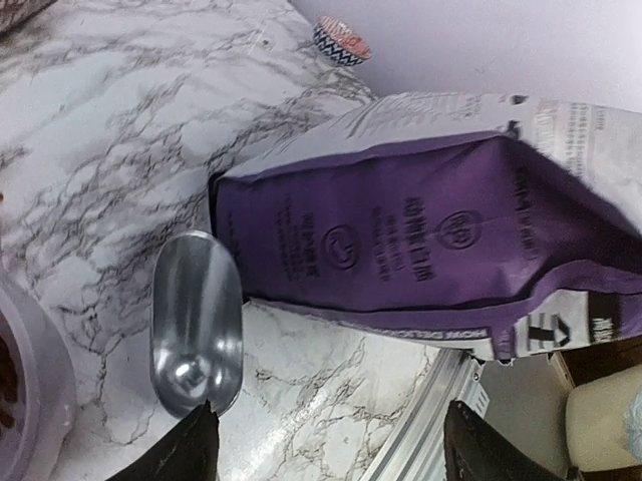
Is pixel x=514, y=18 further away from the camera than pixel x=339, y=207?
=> Yes
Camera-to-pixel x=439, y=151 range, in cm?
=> 13.8 cm
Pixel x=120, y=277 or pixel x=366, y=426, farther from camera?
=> Pixel x=366, y=426
